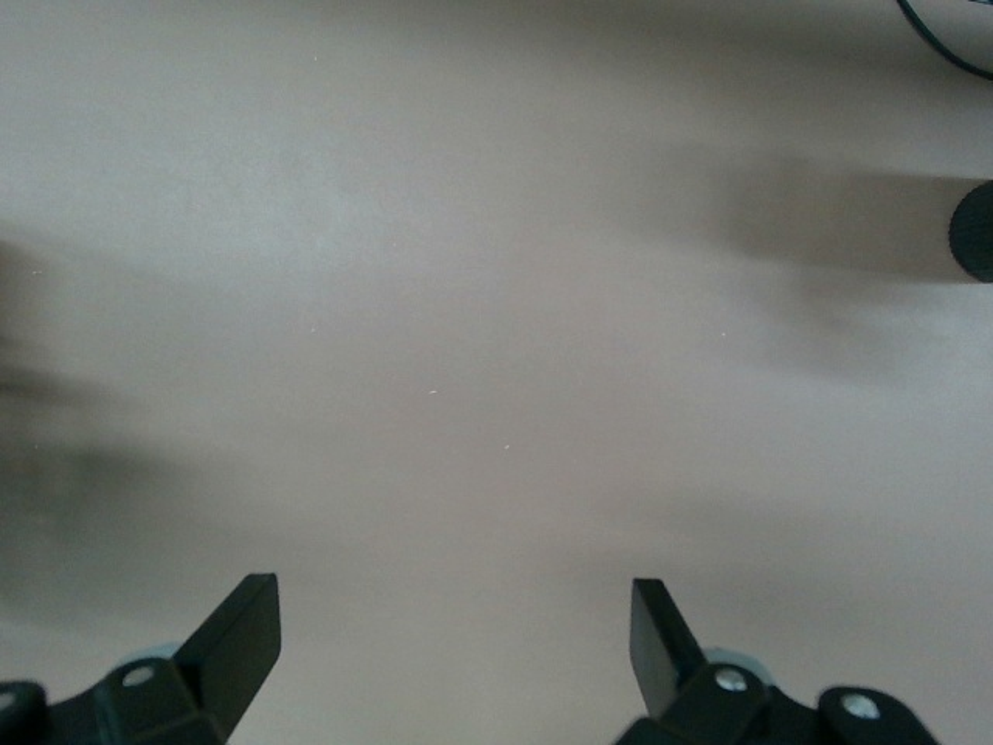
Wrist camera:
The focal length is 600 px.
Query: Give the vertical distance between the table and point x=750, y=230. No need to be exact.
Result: It's 0 centimeters up.
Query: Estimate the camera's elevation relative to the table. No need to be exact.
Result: It's 58 centimeters up.
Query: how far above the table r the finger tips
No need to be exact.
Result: The tips are 42 centimeters up.
